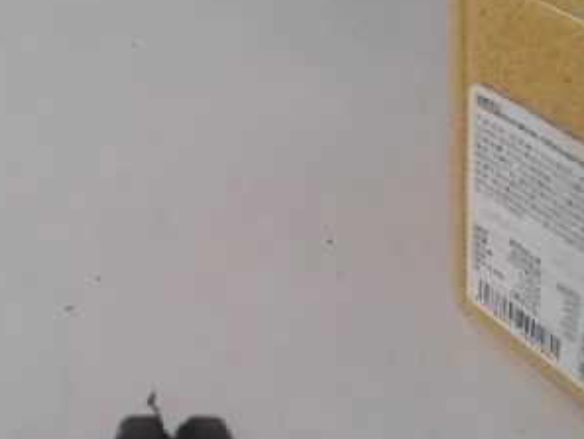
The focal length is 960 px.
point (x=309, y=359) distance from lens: 0.296 metres
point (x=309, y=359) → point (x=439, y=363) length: 0.038 metres
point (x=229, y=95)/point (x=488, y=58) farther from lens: point (x=229, y=95)
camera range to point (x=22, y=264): 0.341 metres
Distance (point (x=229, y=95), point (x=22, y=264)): 0.116 metres
